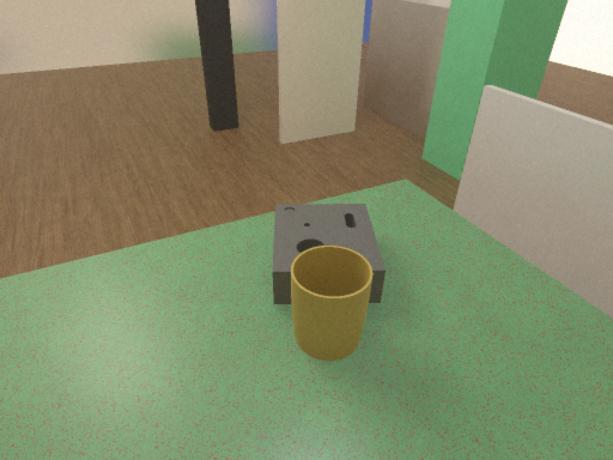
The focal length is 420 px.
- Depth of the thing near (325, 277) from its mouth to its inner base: 10.6 centimetres
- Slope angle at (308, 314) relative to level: 89°
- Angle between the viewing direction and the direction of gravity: 56°
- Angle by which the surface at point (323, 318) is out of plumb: 1°
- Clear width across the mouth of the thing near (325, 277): 9.3 centimetres
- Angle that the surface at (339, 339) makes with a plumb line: 3°
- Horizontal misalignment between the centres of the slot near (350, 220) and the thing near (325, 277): 19.4 centimetres
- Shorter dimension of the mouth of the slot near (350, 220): 1.6 centimetres
